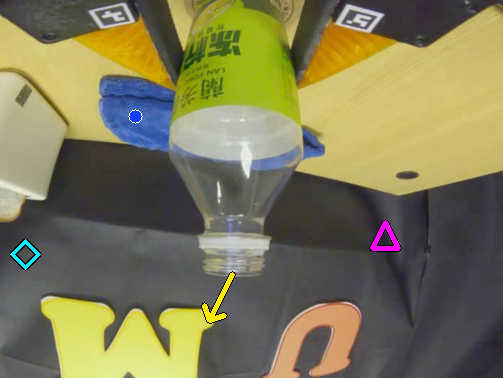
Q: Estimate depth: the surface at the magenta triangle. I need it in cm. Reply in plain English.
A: Looks like 75.3 centimetres.
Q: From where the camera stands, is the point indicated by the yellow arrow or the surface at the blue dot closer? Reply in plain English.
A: Should be the surface at the blue dot.
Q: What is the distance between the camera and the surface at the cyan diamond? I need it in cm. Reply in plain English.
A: It's about 33.3 centimetres away.
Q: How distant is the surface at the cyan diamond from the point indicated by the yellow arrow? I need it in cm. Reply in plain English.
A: Roughly 41.0 centimetres in a straight line.
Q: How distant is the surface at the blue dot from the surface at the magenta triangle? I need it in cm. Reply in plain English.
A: 78.3 centimetres
